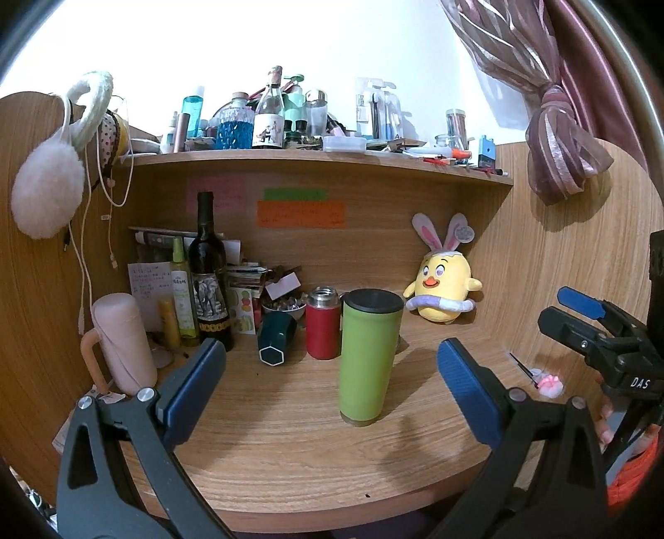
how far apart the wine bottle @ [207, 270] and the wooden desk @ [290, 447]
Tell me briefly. Estimated: 30.3 centimetres.
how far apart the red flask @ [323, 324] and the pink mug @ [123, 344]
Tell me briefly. Estimated: 32.5 centimetres.
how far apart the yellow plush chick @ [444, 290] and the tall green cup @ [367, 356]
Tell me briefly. Estimated: 36.3 centimetres.
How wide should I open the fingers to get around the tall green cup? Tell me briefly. About 6.1 centimetres, judging by the image.
